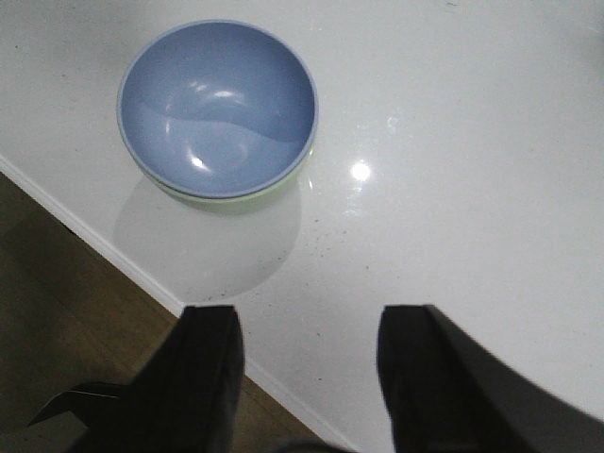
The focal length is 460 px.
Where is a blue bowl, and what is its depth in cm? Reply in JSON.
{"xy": [217, 101], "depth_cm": 37.3}
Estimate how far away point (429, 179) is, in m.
0.379
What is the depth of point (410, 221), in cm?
36.1
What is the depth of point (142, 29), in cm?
44.8
